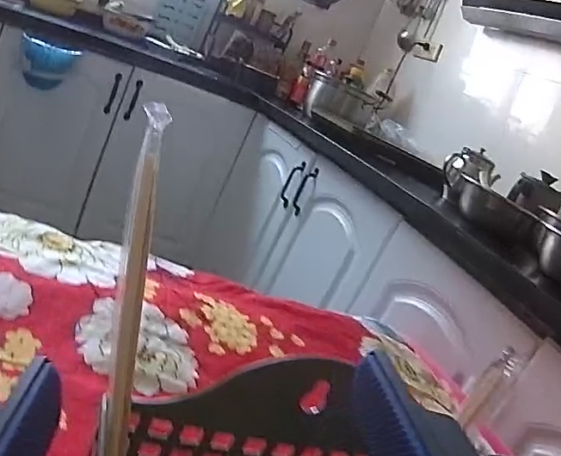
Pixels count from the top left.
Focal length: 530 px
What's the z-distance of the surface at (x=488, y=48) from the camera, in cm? 161.4 cm
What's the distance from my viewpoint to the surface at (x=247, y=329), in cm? 52.7 cm
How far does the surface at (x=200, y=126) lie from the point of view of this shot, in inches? 63.5 in
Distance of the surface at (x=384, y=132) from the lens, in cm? 179.0 cm
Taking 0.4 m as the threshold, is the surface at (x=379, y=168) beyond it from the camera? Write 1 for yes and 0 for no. 1
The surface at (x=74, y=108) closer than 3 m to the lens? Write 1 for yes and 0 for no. 1
